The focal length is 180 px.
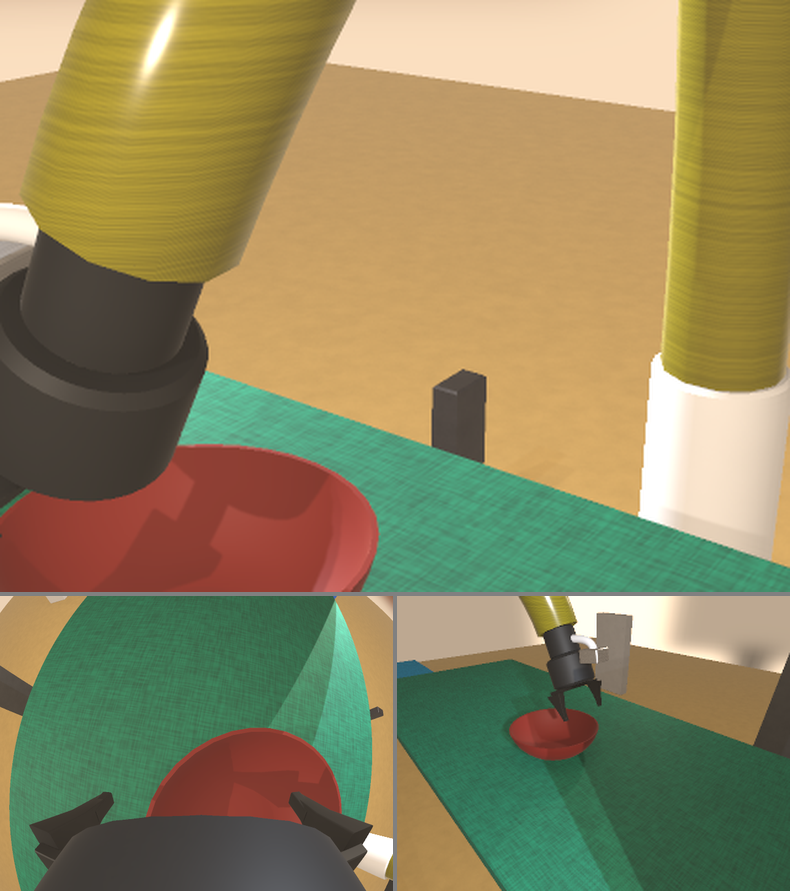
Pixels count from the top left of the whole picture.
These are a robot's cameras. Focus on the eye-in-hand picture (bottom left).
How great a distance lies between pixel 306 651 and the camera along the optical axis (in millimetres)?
205

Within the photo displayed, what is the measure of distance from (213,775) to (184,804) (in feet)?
0.123

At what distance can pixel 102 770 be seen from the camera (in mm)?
168

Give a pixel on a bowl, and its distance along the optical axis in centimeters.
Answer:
[246, 778], 16.7 centimeters

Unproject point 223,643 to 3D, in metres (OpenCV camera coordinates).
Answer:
(0.034, -0.126, 0.198)

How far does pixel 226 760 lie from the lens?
0.497ft

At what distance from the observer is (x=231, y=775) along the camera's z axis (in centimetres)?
16.4

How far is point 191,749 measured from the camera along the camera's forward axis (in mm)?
175

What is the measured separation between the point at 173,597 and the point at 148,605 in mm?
41

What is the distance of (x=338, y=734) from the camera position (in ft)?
0.614

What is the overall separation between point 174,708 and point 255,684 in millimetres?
97

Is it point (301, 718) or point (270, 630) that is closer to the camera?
point (301, 718)

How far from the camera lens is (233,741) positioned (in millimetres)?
134

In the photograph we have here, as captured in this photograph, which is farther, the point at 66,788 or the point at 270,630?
the point at 270,630

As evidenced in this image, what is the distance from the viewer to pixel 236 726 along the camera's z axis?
0.594 ft

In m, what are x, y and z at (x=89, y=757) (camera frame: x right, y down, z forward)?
(-0.117, 0.016, 0.169)

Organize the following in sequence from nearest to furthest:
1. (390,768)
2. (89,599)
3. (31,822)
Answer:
(31,822) < (89,599) < (390,768)

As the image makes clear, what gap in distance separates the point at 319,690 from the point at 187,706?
0.182 m
